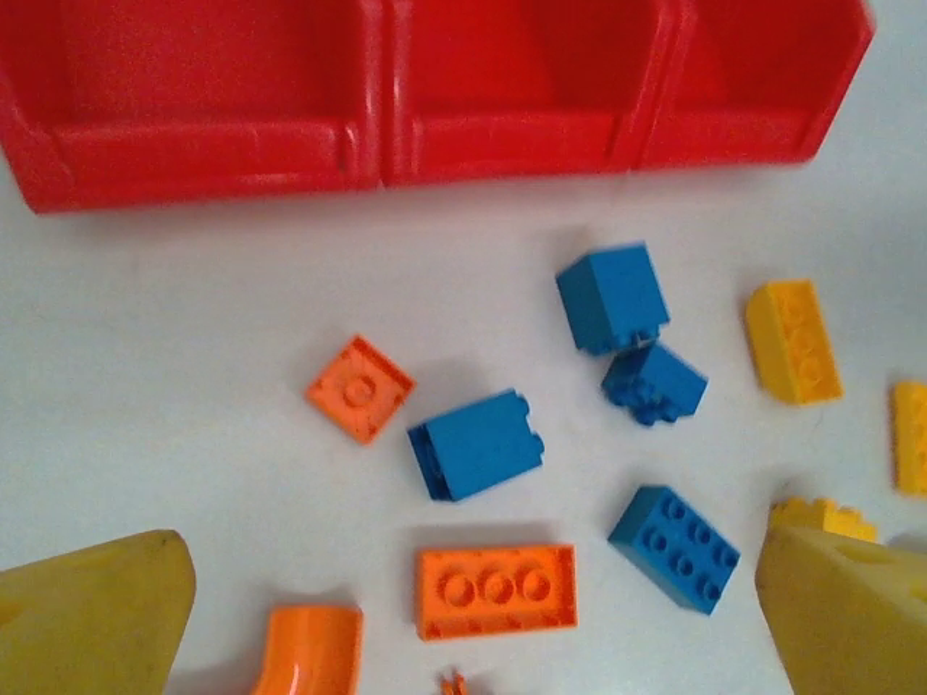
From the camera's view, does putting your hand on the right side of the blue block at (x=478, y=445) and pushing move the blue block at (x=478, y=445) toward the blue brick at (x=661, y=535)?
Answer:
no
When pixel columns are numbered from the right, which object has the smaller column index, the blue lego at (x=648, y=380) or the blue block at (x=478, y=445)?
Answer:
the blue lego
